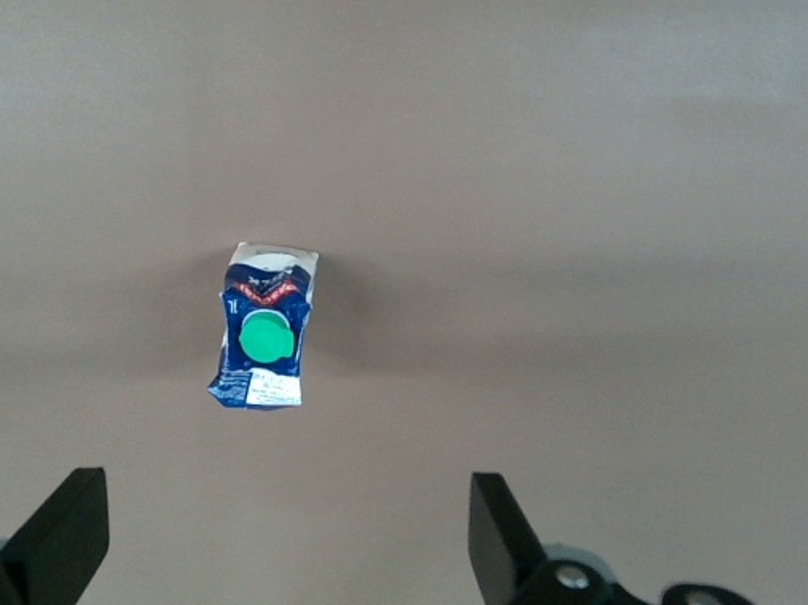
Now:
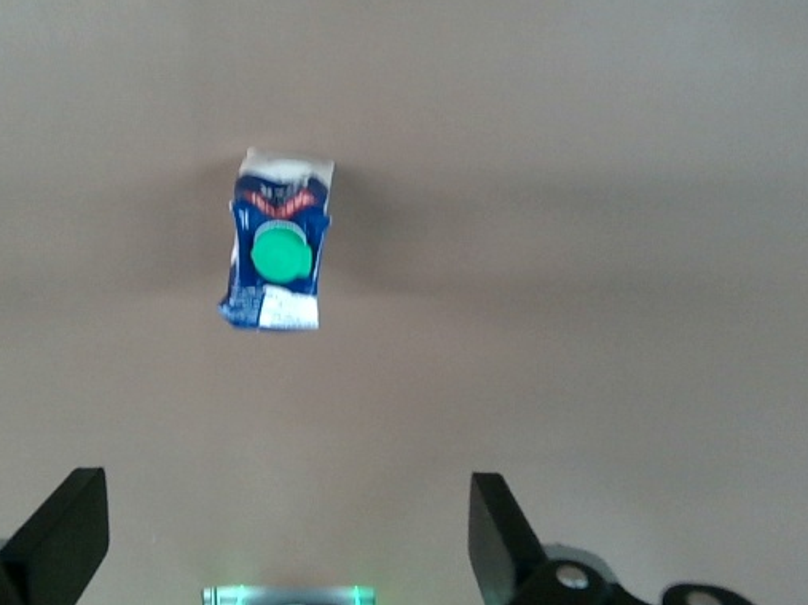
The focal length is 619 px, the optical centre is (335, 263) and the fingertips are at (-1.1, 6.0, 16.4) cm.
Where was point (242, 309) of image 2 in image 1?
[230, 389]
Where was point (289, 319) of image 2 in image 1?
[274, 396]
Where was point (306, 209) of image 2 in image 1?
[290, 296]
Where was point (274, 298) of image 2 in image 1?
[261, 378]
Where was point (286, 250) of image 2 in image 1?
[270, 334]
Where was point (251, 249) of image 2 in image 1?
[238, 333]
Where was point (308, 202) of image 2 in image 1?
[291, 290]
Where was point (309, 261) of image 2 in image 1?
[292, 344]
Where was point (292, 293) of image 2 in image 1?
[277, 373]
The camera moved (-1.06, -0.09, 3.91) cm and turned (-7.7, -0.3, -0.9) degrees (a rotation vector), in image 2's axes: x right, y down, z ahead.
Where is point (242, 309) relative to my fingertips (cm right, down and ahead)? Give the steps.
Match in image 1: (230, 389)
Lens distortion: small
Corrected for the turn = (230, 389) rotated by (7.7, 0.3, 0.9) degrees = (234, 303)
Shift in x = 234 - 242 = -8 px, too small to triangulate
Depth by eye ≈ 37.0 cm
Right of the camera = (x - centre x) · depth / focal length = (242 - 335) · 37.0 / 619 = -5.6 cm
Down from the camera = (y - centre y) · depth / focal length = (309 - 263) · 37.0 / 619 = 2.7 cm
Offset = (right, down, depth) - fingertips = (-5.6, 2.7, 37.0) - (-1.1, 6.0, 16.4) = (-4.5, -3.3, 20.6) cm
Would closing now pinch that exact spot? no
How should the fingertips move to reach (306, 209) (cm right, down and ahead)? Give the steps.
Match in image 1: (290, 296)
Lens distortion: small
Corrected for the turn = (290, 296) rotated by (7.7, 0.3, 0.9) degrees = (293, 212)
Shift in x = 293 - 306 = -13 px
Pixels from centre = 293 - 335 = -42 px
Depth = (focal length · move right - pixels from centre · move ahead) / shift = (619 · (-1.06) - (-42) · 3.91) / (-13) = (-656.14 - (-164.22)) / (-13) = -491.92 / (-13) = 37.8 cm
Right of the camera = (x - centre x) · depth / focal length = (306 - 335) · 37.8 / 619 = -1.8 cm
Down from the camera = (y - centre y) · depth / focal length = (209 - 263) · 37.8 / 619 = -3.3 cm
Offset = (right, down, depth) - fingertips = (-1.8, -3.3, 37.8) - (-1.1, 6.0, 16.4) = (-0.7, -9.3, 21.4) cm
Would closing now pinch that exact spot? no
